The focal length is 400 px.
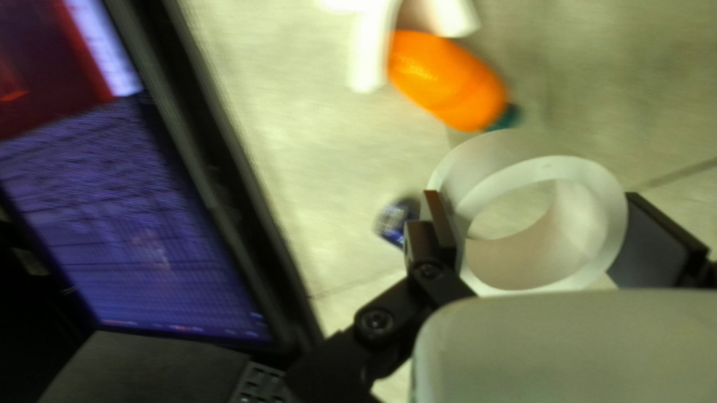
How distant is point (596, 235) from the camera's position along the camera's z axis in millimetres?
147

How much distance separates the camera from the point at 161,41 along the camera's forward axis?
0.193 m

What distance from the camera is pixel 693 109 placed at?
0.245 metres

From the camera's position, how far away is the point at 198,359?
0.495 meters

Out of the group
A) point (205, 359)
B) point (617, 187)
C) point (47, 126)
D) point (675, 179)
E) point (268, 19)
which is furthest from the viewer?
point (205, 359)

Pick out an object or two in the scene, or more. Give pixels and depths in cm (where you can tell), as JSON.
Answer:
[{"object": "white letter", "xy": [368, 56], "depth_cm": 17.4}, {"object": "lit screen", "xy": [149, 224], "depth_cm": 23.9}, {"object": "blue cylinder", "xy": [396, 221]}]

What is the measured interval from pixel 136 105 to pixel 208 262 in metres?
0.095

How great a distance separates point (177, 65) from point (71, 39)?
0.152 feet

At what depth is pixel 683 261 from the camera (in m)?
0.117

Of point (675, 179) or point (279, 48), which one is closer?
point (279, 48)

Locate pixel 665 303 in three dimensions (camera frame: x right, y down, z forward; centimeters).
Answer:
(6.1, 2.0, 7.9)

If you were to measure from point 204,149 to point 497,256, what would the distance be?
0.506 feet

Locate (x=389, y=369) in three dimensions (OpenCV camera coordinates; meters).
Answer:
(0.008, 0.043, 0.102)

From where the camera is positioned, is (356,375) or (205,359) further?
(205,359)

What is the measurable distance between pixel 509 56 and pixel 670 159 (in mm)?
134

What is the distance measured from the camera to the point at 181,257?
24.4 centimetres

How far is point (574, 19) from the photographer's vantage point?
0.707ft

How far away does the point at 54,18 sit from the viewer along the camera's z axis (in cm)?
18.4
